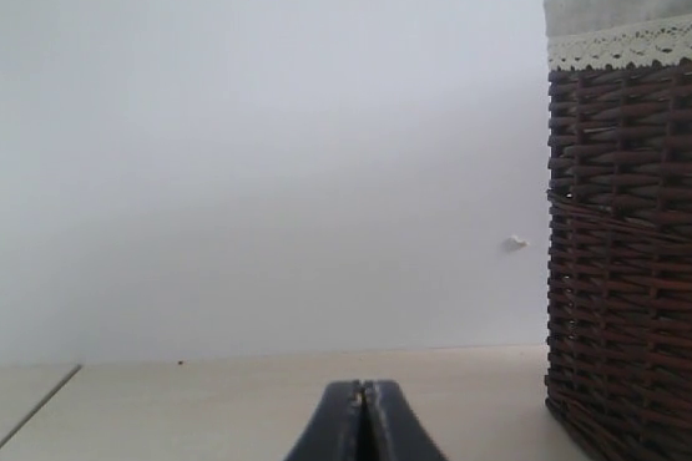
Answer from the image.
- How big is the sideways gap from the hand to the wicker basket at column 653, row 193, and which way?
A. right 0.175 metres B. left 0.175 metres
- A.
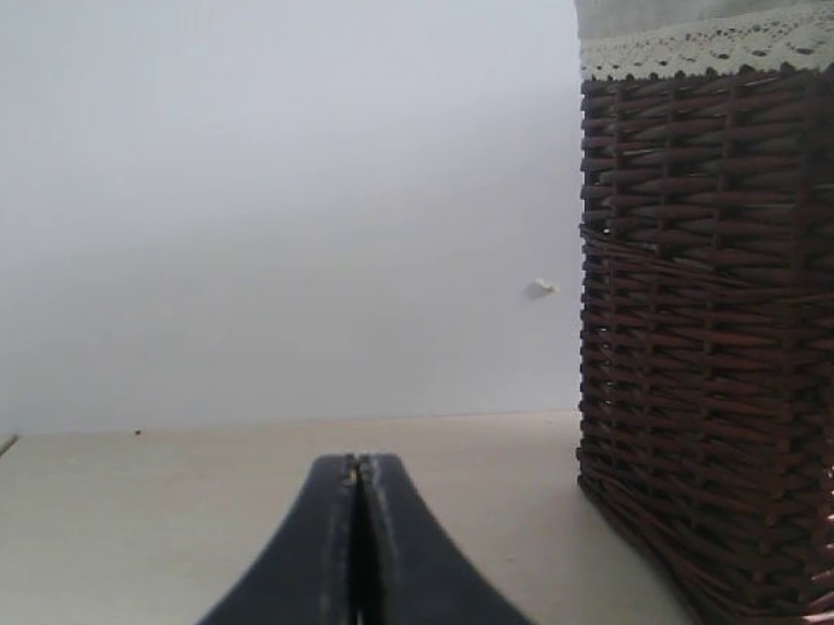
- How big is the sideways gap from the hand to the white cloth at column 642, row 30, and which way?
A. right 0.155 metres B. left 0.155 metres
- A.
